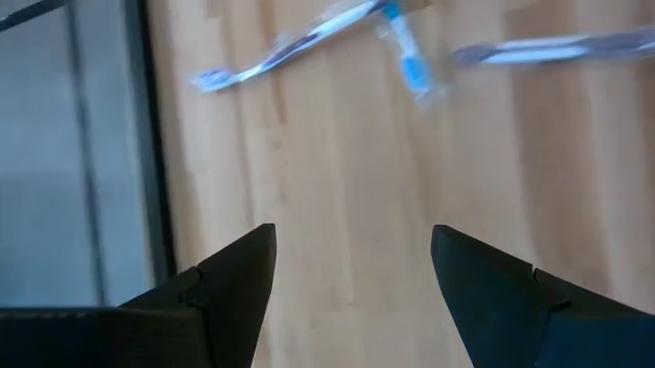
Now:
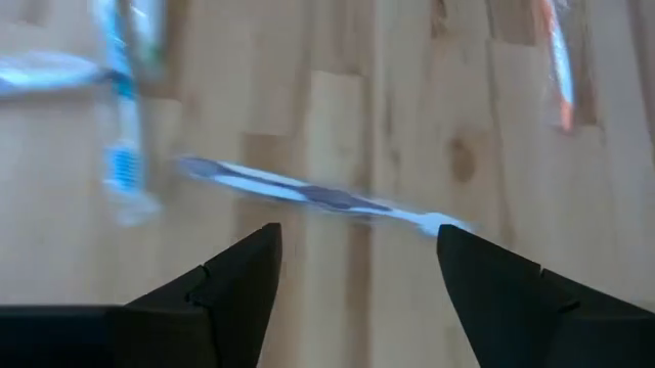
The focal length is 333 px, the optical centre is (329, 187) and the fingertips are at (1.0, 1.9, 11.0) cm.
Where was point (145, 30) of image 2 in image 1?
out of view
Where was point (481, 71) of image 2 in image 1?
out of view
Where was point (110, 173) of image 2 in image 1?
[407, 76]
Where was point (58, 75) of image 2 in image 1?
[350, 15]
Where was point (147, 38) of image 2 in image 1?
out of view
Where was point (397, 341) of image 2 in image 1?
out of view
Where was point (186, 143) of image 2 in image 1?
[453, 38]
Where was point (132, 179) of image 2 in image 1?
[421, 77]
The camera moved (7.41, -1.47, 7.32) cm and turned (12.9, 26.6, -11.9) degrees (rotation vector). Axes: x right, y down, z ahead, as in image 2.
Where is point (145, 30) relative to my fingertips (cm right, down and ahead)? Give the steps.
Same point in image 1: out of view, so can't triangulate
Estimated depth ≈ 21.4 cm
Right of the camera ≈ -12.0 cm
Down from the camera ≈ -10.2 cm
Offset = (right, down, depth) - fingertips = (-12.0, -10.2, 21.4) - (1.0, 1.9, 11.0) = (-13.0, -12.1, 10.4) cm
Is that point where the fingertips would close? no
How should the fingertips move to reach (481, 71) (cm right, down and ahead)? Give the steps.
Same point in image 1: out of view, so can't triangulate
Estimated depth ≈ 25.0 cm
Right of the camera ≈ 11.6 cm
Down from the camera ≈ -8.8 cm
Offset = (right, down, depth) - fingertips = (11.6, -8.8, 25.0) - (1.0, 1.9, 11.0) = (10.6, -10.7, 14.0) cm
Is that point where the fingertips would close? no
